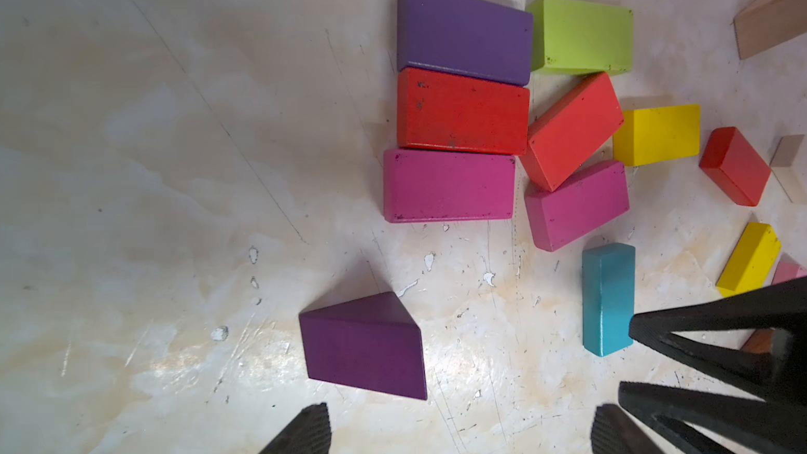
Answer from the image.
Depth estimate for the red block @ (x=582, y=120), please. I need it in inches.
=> About 7.1 in
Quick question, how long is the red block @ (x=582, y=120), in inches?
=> About 2.5 in
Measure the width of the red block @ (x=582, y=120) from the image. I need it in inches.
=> About 1.3 in
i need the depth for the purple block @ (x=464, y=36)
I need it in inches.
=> About 5.8 in
